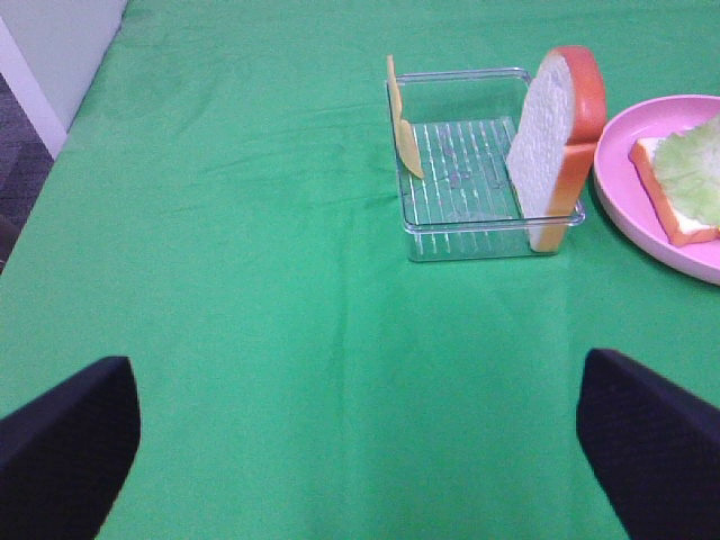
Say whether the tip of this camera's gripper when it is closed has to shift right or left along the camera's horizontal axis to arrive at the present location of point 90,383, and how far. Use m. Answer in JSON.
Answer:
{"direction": "left", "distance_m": 0.048}

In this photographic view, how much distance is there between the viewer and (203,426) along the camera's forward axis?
36.7cm

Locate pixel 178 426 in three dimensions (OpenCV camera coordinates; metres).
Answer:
(-0.118, 0.119, 0.367)

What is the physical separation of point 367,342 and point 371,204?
0.137 meters

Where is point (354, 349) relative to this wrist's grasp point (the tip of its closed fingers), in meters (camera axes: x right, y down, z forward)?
(-0.002, 0.043, 0.277)

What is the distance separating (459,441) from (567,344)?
0.107 m

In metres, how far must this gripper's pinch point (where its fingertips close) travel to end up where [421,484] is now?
0.249

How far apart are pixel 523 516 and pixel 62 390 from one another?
0.302m

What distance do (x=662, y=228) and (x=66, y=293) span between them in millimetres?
477

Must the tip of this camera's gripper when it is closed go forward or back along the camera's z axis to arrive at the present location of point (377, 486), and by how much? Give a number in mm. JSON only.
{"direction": "forward", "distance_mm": 218}

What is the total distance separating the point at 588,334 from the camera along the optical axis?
1.310 ft

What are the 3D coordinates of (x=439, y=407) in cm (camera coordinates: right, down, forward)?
(5.4, 10.8, 36.9)

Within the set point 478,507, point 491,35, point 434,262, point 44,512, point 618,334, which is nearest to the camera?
point 44,512

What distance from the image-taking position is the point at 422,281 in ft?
1.421

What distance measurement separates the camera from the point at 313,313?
1.372 feet

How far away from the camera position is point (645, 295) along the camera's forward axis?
1.374 feet

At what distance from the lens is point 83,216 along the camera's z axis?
49.0 centimetres

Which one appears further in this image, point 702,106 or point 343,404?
point 702,106

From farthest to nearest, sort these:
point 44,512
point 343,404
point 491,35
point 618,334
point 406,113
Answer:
point 491,35 > point 406,113 > point 618,334 > point 343,404 > point 44,512

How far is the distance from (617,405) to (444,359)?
0.289m

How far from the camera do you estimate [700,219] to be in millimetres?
431

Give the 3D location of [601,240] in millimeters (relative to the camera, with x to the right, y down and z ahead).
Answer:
(198, -4, 454)

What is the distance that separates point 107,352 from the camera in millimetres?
404

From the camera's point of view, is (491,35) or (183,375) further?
(491,35)

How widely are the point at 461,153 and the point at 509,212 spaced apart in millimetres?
82

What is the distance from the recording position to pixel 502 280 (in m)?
0.431
